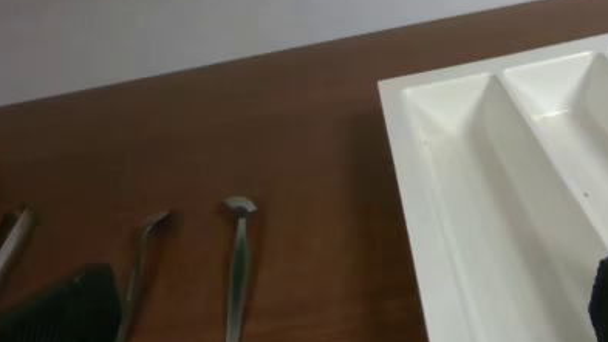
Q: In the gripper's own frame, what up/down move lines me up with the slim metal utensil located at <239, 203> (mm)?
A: 166 millimeters down.
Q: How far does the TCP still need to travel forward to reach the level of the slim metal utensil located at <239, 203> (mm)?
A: Approximately 248 millimeters.
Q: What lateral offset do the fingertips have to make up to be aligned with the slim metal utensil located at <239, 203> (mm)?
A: 94 millimeters left.
